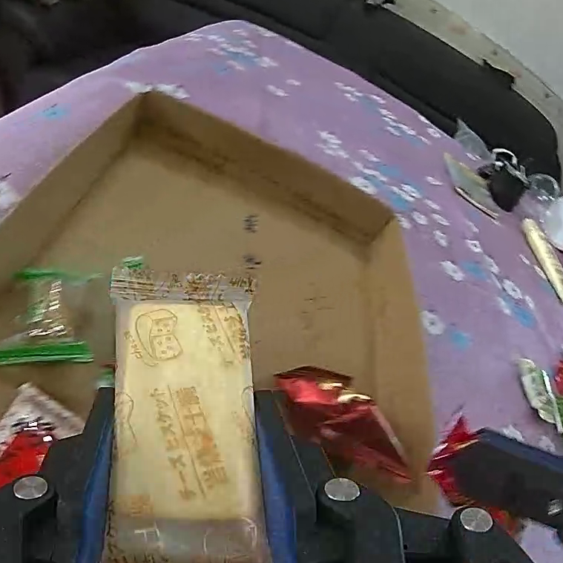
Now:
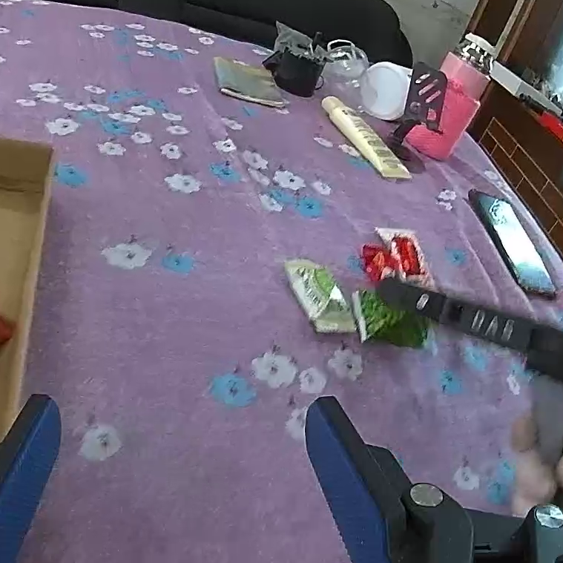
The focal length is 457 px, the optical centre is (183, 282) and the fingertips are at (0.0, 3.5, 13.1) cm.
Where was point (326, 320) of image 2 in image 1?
[544, 410]
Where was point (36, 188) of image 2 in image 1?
[363, 239]
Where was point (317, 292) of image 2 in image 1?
[540, 388]
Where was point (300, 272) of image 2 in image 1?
[529, 369]
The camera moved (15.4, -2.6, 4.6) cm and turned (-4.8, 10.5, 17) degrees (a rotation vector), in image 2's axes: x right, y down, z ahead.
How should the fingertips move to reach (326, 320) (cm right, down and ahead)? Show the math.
In image 1: (544, 410)
Lens distortion: too large to triangulate
Depth ≈ 27.3 cm
Right of the camera ≈ 8.9 cm
Down from the camera ≈ 2.3 cm
Offset = (right, down, depth) - fingertips = (8.9, 2.3, 27.3) - (0.0, 3.5, 13.1) = (8.9, -1.2, 14.2) cm
If I closed now, would that point be between the fingertips? no
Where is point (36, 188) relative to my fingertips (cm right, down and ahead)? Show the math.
In image 1: (363, 239)
Lens distortion: too large to triangulate
Depth ≈ 28.5 cm
Right of the camera ≈ -9.6 cm
Down from the camera ≈ -6.2 cm
Offset = (right, down, depth) - fingertips = (-9.6, -6.2, 28.5) - (0.0, 3.5, 13.1) = (-9.6, -9.7, 15.4) cm
If I closed now, would that point be between the fingertips? no
